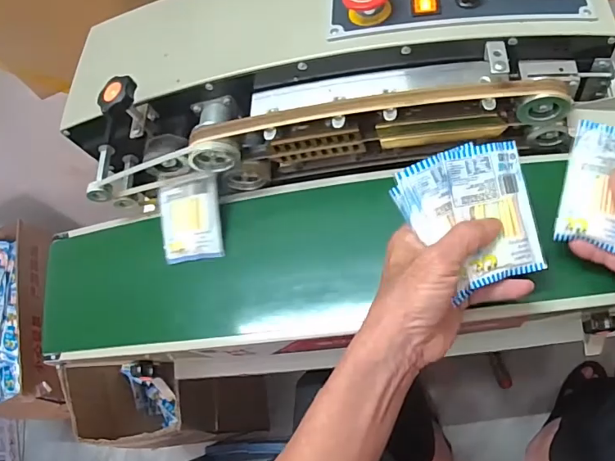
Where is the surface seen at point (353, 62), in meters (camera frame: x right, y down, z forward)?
(0.032, -0.143, 0.416)

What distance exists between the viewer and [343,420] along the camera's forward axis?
0.323m

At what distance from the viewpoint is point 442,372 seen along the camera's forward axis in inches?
57.99

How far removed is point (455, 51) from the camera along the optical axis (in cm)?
38.9

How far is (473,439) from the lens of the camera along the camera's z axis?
3.052 feet

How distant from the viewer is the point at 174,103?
1.554ft

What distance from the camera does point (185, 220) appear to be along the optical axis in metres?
0.493

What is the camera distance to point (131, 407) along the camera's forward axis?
0.963m

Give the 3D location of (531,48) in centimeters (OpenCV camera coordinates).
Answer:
(18.1, -16.4, 38.5)

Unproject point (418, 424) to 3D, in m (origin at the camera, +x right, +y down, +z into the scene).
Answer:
(0.186, 0.341, 0.824)

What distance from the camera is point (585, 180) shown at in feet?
1.160

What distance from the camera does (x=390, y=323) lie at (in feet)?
1.082
